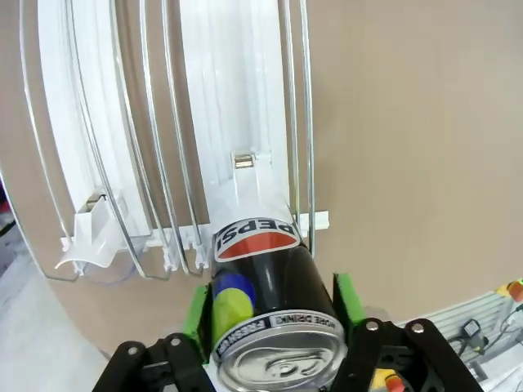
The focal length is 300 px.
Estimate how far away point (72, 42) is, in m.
0.163
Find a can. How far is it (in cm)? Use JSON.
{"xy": [279, 334], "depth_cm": 9.0}
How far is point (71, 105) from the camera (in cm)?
18.5
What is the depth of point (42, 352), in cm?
104.2
